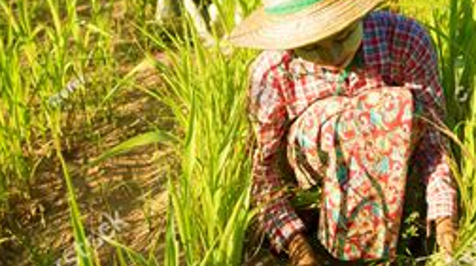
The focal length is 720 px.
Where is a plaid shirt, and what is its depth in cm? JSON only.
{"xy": [316, 82], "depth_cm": 160.8}
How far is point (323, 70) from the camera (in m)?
1.603
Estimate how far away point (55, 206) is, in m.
1.975
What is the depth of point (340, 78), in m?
1.595
